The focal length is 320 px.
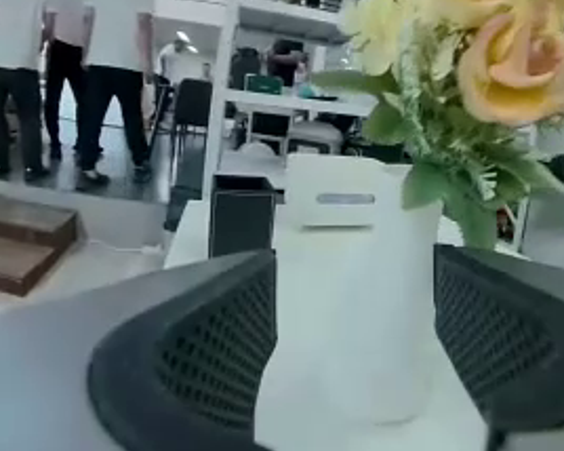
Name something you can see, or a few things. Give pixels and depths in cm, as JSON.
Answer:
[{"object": "white vase", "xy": [354, 302], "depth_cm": 42.6}]

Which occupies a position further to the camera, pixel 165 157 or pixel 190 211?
pixel 165 157

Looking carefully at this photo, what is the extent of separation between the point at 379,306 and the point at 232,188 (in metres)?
0.326

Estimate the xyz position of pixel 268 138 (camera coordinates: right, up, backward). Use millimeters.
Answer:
(-118, 660, -2429)

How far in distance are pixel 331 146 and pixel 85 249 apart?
1.648 m

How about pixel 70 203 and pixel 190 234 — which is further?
pixel 70 203

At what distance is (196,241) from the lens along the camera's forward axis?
553 millimetres

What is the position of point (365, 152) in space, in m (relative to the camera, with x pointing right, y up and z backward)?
(0.444, 0.375, -1.651)

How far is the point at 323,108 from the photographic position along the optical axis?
1345mm

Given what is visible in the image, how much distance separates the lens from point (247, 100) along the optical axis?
128.6 cm

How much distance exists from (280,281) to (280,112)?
7.189 ft

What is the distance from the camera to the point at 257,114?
2435 millimetres

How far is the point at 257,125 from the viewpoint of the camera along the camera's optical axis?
247.2 centimetres

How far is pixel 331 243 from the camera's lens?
1.932 feet

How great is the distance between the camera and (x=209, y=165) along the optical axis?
4.510ft

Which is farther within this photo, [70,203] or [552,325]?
[70,203]

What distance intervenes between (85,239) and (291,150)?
147.6cm

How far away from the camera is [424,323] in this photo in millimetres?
221
